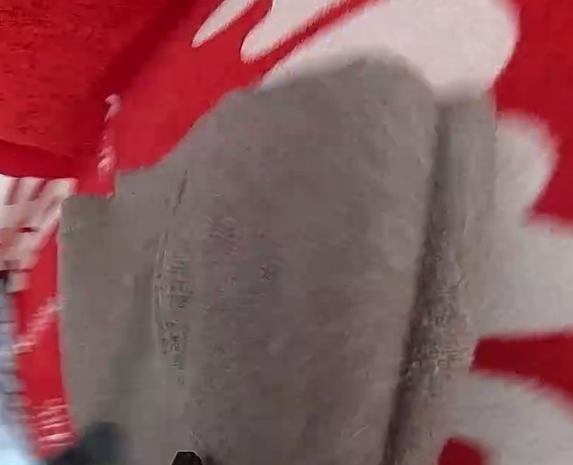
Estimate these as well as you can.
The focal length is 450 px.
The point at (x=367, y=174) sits 3.9 inches from the camera.
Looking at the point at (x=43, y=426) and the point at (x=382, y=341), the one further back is the point at (x=43, y=426).
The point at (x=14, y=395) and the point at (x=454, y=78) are 32.8 inches apart.
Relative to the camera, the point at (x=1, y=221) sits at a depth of 21.0 inches.
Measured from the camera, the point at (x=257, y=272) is 4.6 inches away.
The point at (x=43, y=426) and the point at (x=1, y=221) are 13.1 inches apart.
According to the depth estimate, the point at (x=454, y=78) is 5.7 inches from the camera.
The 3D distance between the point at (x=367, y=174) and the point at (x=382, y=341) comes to 1.5 inches.
